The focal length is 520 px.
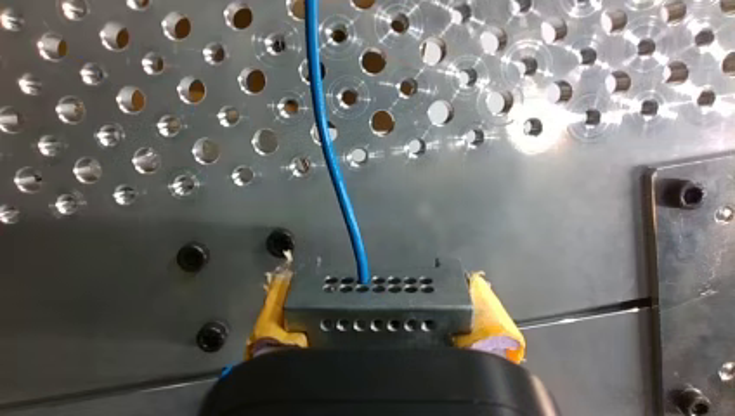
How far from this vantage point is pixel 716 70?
0.177 metres

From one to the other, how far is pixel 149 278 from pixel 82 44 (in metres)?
0.080

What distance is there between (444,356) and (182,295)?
0.413 ft

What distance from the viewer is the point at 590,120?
0.180 metres

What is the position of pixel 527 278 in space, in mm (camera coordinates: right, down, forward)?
(57, 20, 190)

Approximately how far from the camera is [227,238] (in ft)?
0.598

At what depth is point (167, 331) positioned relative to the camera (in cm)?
18.8

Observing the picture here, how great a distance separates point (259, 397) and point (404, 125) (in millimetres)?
116

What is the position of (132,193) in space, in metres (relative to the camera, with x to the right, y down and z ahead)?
(-0.080, -0.010, 0.178)

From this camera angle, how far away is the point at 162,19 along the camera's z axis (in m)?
0.167

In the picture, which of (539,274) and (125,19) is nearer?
(125,19)

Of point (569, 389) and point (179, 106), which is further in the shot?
point (569, 389)

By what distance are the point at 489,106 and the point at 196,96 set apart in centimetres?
9.8

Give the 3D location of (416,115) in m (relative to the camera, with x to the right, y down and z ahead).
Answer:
(0.016, -0.036, 0.176)

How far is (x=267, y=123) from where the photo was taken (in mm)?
175

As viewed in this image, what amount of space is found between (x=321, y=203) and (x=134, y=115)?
0.068 m

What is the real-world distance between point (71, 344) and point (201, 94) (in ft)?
0.332

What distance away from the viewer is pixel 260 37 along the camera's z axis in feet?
0.555

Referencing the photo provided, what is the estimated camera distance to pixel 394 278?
130 millimetres

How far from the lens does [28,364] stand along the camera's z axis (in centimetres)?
18.9

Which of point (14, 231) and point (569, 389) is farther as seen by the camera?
point (569, 389)
